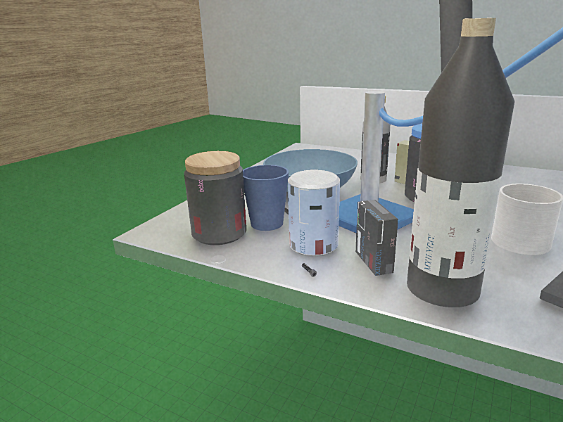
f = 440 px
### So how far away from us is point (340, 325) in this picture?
146.9 cm

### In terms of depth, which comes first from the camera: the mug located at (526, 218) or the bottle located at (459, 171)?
the bottle

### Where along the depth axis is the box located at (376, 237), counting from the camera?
56.3 cm

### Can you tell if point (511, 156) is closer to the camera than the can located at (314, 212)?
no

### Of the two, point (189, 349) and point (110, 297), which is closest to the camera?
point (189, 349)

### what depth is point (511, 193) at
66.5 cm

